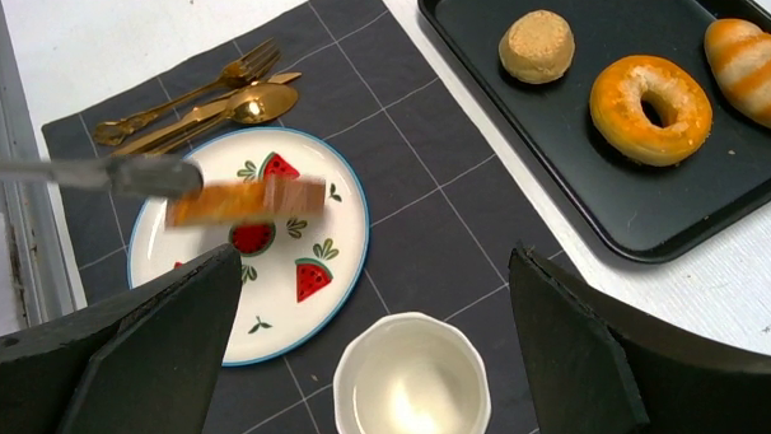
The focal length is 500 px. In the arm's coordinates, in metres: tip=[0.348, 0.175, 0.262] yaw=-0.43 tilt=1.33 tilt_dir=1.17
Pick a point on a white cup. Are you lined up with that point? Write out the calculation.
White cup: pixel (411, 386)
Where the gripper would land if lowered straight down: (415, 342)
Offset right in the picture ≈ -0.004 m
Offset up in the picture ≈ -0.020 m
Picture right, in the arm's axes = (cos(yaw), sin(yaw)) = (cos(-0.43), sin(-0.43)) = (0.909, -0.417)
Picture up, in the arm's axes = (-sin(yaw), cos(yaw)) = (0.417, 0.909)
Move = offset right * picture right + offset up * picture up = -0.004 * (0.909, -0.417) + (-0.020) * (0.417, 0.909) = (-0.012, -0.017) m
Goal = tip + move = (0.348, 0.175) + (-0.012, -0.017) = (0.336, 0.158) m
Length of the move = sqrt((-0.012)^2 + (-0.017)^2) = 0.021 m
Lined up (within 0.02 m)? 0.021 >= 0.02, so no
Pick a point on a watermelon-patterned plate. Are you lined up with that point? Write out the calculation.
Watermelon-patterned plate: pixel (303, 264)
Where the gripper would land if lowered straight down: (415, 342)
Offset right in the picture ≈ -0.098 m
Offset up in the picture ≈ 0.080 m
Picture right, in the arm's axes = (cos(yaw), sin(yaw)) = (cos(-0.43), sin(-0.43)) = (0.909, -0.417)
Picture up, in the arm's axes = (-sin(yaw), cos(yaw)) = (0.417, 0.909)
Move = offset right * picture right + offset up * picture up = -0.098 * (0.909, -0.417) + 0.080 * (0.417, 0.909) = (-0.056, 0.114) m
Goal = tip + move = (0.348, 0.175) + (-0.056, 0.114) = (0.292, 0.289) m
Length of the move = sqrt((-0.056)^2 + 0.114^2) = 0.127 m
Lined up (within 0.02 m)? 0.127 >= 0.02, so no
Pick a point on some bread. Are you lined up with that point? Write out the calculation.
Bread: pixel (758, 74)
Where the gripper would land if lowered straight down: (415, 342)
Offset right in the picture ≈ 0.270 m
Offset up in the picture ≈ 0.210 m
Picture right, in the arm's axes = (cos(yaw), sin(yaw)) = (cos(-0.43), sin(-0.43)) = (0.909, -0.417)
Picture up, in the arm's axes = (-sin(yaw), cos(yaw)) = (0.417, 0.909)
Move = offset right * picture right + offset up * picture up = 0.270 * (0.909, -0.417) + 0.210 * (0.417, 0.909) = (0.333, 0.078) m
Goal = tip + move = (0.348, 0.175) + (0.333, 0.078) = (0.681, 0.253) m
Length of the move = sqrt(0.333^2 + 0.078^2) = 0.342 m
Lined up (within 0.02 m)? 0.342 >= 0.02, so no
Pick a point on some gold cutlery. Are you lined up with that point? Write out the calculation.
Gold cutlery: pixel (252, 66)
Where the gripper would land if lowered straight down: (415, 342)
Offset right in the picture ≈ -0.163 m
Offset up in the picture ≈ 0.281 m
Picture right, in the arm's axes = (cos(yaw), sin(yaw)) = (cos(-0.43), sin(-0.43)) = (0.909, -0.417)
Picture up, in the arm's axes = (-sin(yaw), cos(yaw)) = (0.417, 0.909)
Move = offset right * picture right + offset up * picture up = -0.163 * (0.909, -0.417) + 0.281 * (0.417, 0.909) = (-0.031, 0.323) m
Goal = tip + move = (0.348, 0.175) + (-0.031, 0.323) = (0.317, 0.498) m
Length of the move = sqrt((-0.031)^2 + 0.323^2) = 0.324 m
Lined up (within 0.02 m)? 0.324 >= 0.02, so no
